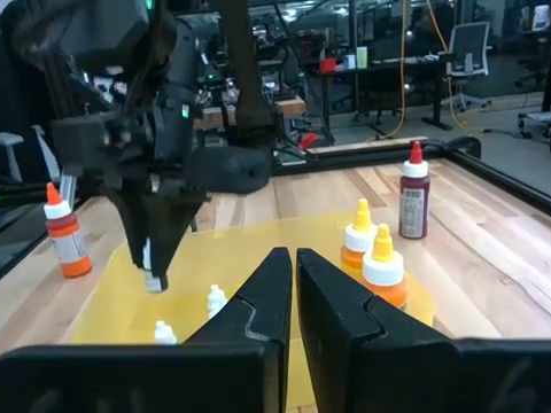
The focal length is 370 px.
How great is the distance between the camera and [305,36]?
12.396ft

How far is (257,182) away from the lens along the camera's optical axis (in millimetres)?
278

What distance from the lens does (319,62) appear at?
3.88 meters

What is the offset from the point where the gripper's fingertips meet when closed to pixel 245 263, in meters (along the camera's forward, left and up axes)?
(0.303, 0.041, -0.044)

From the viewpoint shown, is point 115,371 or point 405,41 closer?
point 115,371

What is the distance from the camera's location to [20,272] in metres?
0.49

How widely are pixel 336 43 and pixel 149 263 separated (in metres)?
3.97

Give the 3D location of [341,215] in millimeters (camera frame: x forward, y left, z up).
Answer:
(408, -71, -9)

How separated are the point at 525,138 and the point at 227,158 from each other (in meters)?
4.53

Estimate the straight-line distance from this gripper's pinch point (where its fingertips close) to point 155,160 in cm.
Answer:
20.3

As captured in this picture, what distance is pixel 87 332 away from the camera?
10.99 inches

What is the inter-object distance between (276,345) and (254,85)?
63.5 centimetres

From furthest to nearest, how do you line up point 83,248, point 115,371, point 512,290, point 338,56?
1. point 338,56
2. point 83,248
3. point 512,290
4. point 115,371

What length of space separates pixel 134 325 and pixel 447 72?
479.8cm

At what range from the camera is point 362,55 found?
3898mm

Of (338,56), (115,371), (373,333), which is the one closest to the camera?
(115,371)

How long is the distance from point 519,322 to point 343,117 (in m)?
4.22

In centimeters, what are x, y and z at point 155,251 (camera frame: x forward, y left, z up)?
(30.3, 9.8, -3.7)

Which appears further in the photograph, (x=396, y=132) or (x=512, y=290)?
(x=396, y=132)

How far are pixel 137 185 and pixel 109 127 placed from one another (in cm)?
7.7

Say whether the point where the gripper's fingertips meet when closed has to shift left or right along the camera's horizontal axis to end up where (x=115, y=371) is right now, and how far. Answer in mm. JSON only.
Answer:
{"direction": "left", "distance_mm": 22}

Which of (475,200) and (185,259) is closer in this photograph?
(185,259)

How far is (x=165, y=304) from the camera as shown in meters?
0.39

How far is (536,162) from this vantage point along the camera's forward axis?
127.06 inches

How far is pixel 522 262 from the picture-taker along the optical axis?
409 millimetres

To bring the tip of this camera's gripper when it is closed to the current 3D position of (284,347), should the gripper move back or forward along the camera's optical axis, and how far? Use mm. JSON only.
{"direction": "back", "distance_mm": 49}

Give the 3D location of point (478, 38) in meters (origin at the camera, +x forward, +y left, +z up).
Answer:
(4.239, -2.275, 1.892)
